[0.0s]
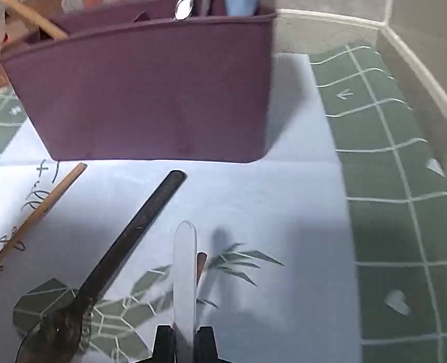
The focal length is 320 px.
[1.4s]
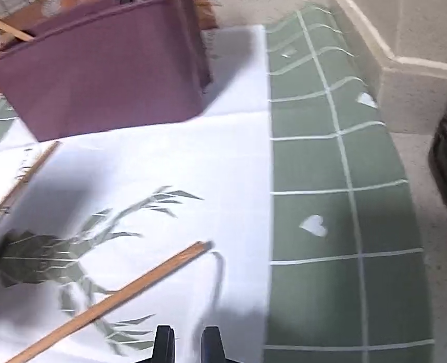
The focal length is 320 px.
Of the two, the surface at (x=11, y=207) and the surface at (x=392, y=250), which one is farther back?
The surface at (x=11, y=207).
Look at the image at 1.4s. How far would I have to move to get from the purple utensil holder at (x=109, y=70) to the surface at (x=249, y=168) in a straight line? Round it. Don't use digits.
Thirteen centimetres.
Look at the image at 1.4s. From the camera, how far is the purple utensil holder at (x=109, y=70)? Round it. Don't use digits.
Twenty-two centimetres.
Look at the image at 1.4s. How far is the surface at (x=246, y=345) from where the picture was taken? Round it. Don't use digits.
Thirteen centimetres.
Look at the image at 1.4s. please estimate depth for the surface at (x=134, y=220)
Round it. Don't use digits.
Twenty centimetres.
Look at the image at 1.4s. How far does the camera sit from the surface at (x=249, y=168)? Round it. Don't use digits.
Twenty-one centimetres.
